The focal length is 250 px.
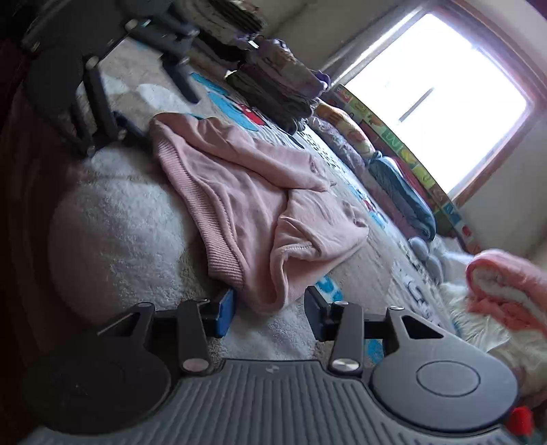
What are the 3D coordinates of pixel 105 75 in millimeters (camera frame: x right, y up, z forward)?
(-182, 172, 198)

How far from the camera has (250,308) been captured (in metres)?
0.144

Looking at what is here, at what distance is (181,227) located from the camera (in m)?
0.151

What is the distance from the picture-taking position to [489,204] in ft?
4.525

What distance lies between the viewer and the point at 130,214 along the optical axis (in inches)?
5.08

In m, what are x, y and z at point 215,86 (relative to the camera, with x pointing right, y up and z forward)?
(-0.116, 0.306, 0.470)

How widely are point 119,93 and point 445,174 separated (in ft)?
6.849

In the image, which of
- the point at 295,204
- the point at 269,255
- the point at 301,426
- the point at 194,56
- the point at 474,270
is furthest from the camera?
the point at 474,270

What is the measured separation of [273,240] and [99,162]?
138 millimetres

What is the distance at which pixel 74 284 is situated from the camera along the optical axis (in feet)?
0.289

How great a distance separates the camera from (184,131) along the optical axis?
19.8cm

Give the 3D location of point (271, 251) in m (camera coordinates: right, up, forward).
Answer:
(0.001, -0.014, 0.186)

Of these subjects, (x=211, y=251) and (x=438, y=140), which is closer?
(x=211, y=251)

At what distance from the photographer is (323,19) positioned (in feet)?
5.668

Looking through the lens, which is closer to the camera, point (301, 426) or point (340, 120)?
point (301, 426)

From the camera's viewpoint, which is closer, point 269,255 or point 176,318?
point 176,318

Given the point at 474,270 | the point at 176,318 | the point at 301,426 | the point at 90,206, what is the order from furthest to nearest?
1. the point at 474,270
2. the point at 90,206
3. the point at 176,318
4. the point at 301,426

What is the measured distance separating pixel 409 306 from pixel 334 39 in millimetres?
2277

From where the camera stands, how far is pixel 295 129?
66.7 centimetres

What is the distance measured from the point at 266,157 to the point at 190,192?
0.106m

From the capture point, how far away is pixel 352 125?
1463 mm

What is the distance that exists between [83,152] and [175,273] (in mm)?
101

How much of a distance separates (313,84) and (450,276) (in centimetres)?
113.9
